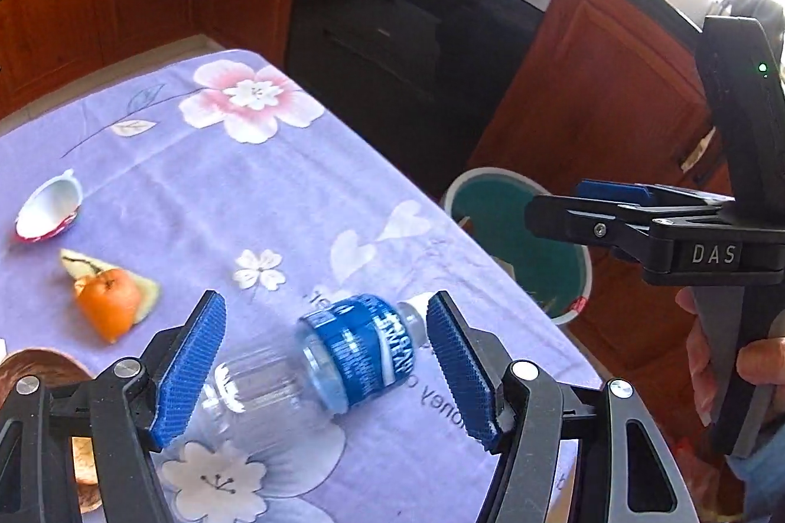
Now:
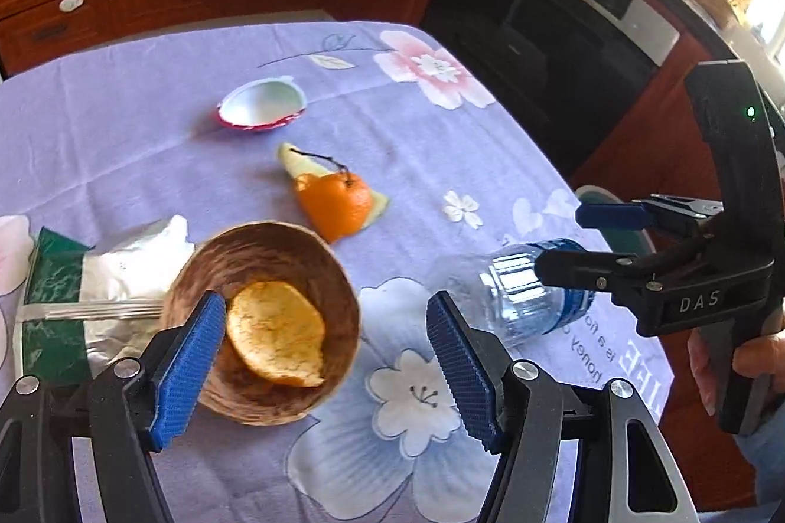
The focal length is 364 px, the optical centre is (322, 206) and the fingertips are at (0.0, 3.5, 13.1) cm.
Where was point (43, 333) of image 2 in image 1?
out of view
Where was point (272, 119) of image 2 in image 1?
[55, 224]
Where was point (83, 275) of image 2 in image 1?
out of view
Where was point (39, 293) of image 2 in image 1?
out of view
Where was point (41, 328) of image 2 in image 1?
out of view
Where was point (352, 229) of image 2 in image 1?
[120, 329]
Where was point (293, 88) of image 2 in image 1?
[73, 184]
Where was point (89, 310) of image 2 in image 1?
out of view
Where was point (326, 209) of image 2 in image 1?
[95, 313]
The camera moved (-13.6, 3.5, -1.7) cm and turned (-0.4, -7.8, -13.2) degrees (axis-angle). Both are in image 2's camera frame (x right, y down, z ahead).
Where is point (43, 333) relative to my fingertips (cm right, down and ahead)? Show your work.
In image 1: out of view, so can't triangulate
Depth ≈ 14.6 cm
Right of the camera ≈ -15.3 cm
Down from the camera ≈ 7.0 cm
From the fingertips = (right, down, depth) - fingertips = (-15.3, 7.0, 14.6) - (0.0, 3.5, 13.1) = (-15.3, 3.5, 1.5) cm
Between the fingers? no
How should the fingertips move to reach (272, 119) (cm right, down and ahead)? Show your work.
In image 1: (55, 224)
Lens distortion: too large to triangulate
Depth ≈ 28.4 cm
Right of the camera ≈ -4.0 cm
Down from the camera ≈ -7.0 cm
From the fingertips = (right, down, depth) - fingertips = (-4.0, -7.0, 28.4) - (0.0, 3.5, 13.1) = (-4.0, -10.5, 15.3) cm
Between the fingers? no
